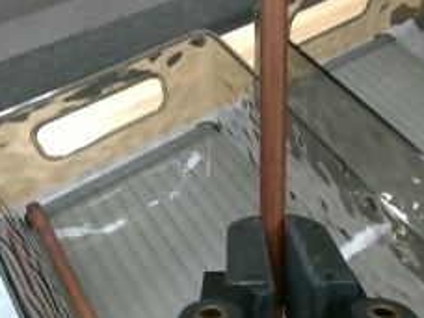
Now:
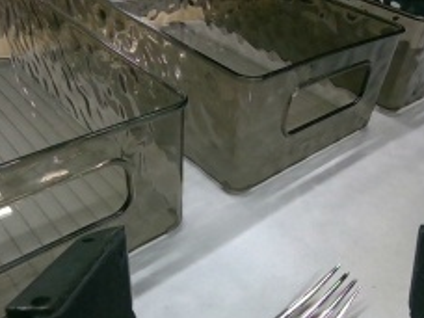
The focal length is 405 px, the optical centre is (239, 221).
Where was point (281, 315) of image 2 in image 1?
out of view
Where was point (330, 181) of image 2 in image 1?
out of view
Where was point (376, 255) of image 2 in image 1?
out of view
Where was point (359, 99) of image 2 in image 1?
out of view
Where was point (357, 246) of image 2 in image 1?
out of view
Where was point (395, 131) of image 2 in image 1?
out of view
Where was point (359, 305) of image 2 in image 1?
out of view
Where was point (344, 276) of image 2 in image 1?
out of view
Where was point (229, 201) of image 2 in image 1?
out of view
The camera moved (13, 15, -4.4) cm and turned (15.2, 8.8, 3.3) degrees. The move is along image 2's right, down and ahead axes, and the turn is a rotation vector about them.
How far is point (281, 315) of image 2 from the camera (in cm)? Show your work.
Same point in image 1: out of view, so can't triangulate
Depth: about 19.3 cm
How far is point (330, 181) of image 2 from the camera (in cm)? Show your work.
Same point in image 1: out of view, so can't triangulate
Depth: about 27.1 cm
